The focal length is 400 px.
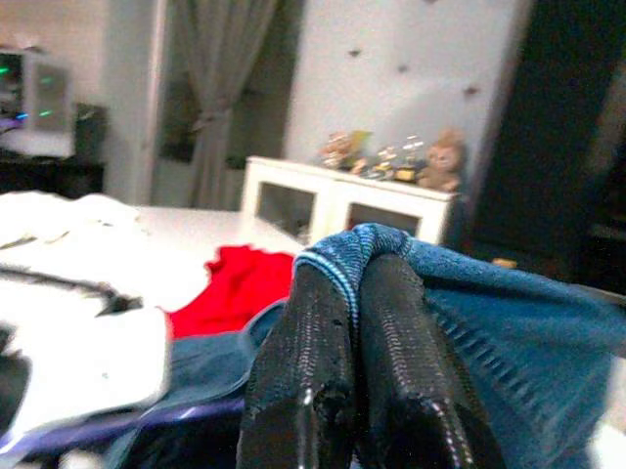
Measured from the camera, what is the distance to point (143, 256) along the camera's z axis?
0.60 metres

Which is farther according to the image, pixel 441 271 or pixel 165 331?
pixel 165 331

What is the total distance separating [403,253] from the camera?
4.03 inches

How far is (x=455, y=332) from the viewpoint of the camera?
4.45 inches

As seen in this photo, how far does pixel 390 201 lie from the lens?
3.950ft

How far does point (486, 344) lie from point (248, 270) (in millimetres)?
552

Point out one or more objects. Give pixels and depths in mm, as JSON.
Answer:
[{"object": "denim", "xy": [490, 284], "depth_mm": 113}]

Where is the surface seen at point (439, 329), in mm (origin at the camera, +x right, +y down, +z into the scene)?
(22, 17, 66)

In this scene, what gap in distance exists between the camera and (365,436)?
0.06 meters

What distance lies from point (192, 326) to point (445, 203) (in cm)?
86.3

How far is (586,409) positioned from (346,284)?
97 millimetres

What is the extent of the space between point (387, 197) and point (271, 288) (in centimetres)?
70.7

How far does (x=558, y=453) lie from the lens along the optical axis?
11.3 cm

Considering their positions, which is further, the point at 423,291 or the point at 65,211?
the point at 65,211

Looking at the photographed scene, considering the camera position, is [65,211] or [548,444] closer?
[548,444]

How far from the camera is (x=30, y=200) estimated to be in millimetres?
751

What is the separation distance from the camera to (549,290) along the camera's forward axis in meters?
0.12

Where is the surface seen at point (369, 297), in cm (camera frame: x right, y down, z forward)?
(1.1, 1.3, 7.5)
